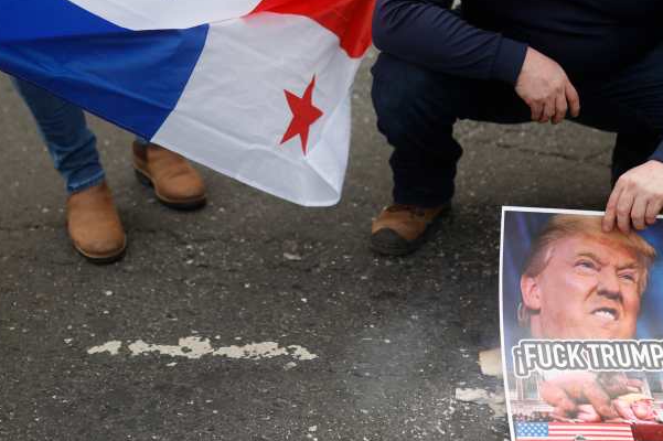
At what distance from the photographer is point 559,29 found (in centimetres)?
254

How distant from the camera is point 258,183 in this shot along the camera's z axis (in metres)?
2.70

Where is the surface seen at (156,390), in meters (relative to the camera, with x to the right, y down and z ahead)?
(-0.41, 0.40, 2.51)

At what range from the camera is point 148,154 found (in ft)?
11.2

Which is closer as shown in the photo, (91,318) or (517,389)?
(517,389)

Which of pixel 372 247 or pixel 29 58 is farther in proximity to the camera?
pixel 372 247

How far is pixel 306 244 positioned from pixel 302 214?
0.58 feet

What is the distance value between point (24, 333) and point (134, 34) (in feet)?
2.78

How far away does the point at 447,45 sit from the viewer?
2509mm

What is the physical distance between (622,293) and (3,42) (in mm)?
1484

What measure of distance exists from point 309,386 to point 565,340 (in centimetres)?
59

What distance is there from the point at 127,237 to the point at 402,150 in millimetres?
901

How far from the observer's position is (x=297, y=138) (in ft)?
8.96

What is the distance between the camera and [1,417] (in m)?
2.46

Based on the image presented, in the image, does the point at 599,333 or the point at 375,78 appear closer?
the point at 599,333

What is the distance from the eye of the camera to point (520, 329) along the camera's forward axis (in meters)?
2.35

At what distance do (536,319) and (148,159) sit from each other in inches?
60.7

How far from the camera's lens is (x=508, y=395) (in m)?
2.28

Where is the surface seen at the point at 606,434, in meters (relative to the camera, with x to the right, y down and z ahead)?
(0.55, 0.43, 2.18)

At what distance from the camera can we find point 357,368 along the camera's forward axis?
99.6 inches

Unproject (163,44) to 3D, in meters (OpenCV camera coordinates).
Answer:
(-0.40, -0.42, 2.52)
